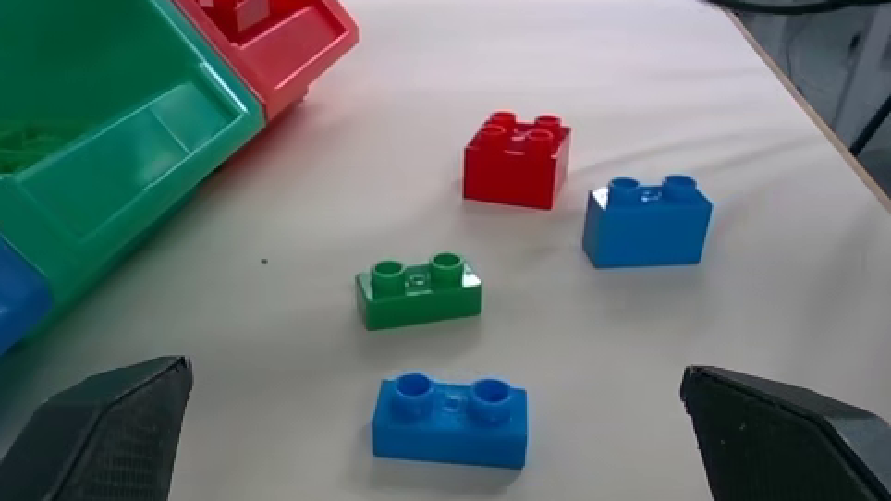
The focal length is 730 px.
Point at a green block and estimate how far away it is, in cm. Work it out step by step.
Location: (439, 291)
Opposite edges: (356, 299), (479, 281)
Span in the image = √((479 − 356)² + (299 − 281)²) = 124 px
Actual span ≈ 3.4 cm
Depth = focal length × actual span / span in the image = 730 × 3.4 / 124 = 20.0 cm
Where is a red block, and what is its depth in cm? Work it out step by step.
Location: (518, 161)
Opposite edges: (464, 154), (565, 164)
Span in the image = √((565 − 464)² + (164 − 154)²) = 101 px
Actual span ≈ 3.6 cm
Depth = focal length × actual span / span in the image = 730 × 3.6 / 101 = 26.0 cm
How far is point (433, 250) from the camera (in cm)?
23.6
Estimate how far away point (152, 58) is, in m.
0.248
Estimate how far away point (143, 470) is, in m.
0.082
